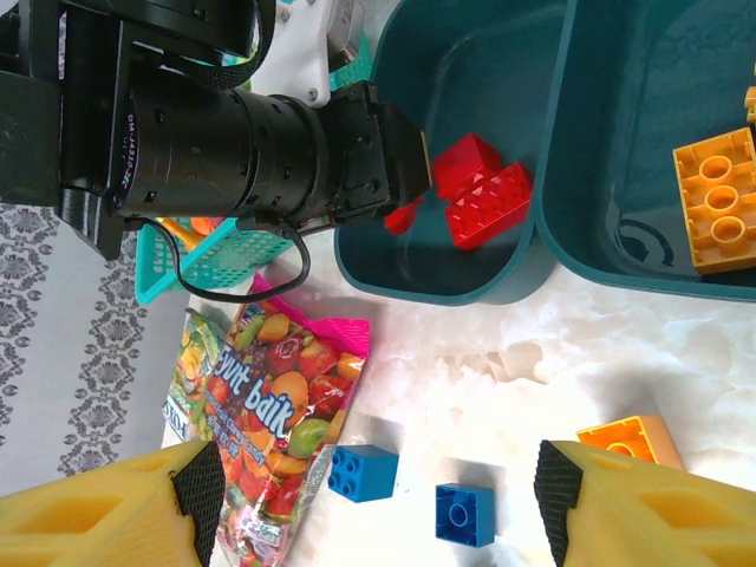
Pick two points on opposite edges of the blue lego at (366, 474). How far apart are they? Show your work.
Physical size: about 4.8 cm
Edges: (332, 468), (395, 479)
Apparent size = sqrt((395 - 332)^2 + (479 - 468)^2) = 64 px
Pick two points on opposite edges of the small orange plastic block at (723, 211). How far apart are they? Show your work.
Physical size: about 6.6 cm
Edges: (712, 138), (733, 270)
Apparent size = sqrt((733 - 712)^2 + (270 - 138)^2) = 134 px
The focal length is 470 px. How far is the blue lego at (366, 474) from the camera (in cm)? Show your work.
Distance = focal length * physical size / apparent size = 470 * 4.8 / 64 = 35.2 cm
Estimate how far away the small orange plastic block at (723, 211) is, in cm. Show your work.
Distance = focal length * physical size / apparent size = 470 * 6.6 / 134 = 23.1 cm
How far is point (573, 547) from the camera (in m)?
0.078
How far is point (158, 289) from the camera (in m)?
0.481
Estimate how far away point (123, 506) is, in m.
0.065
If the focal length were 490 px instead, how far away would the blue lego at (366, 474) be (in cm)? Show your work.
Distance = focal length * physical size / apparent size = 490 * 4.8 / 64 = 36.8 cm
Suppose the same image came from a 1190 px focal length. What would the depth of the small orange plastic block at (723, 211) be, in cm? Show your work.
Distance = focal length * physical size / apparent size = 1190 * 6.6 / 134 = 58.6 cm
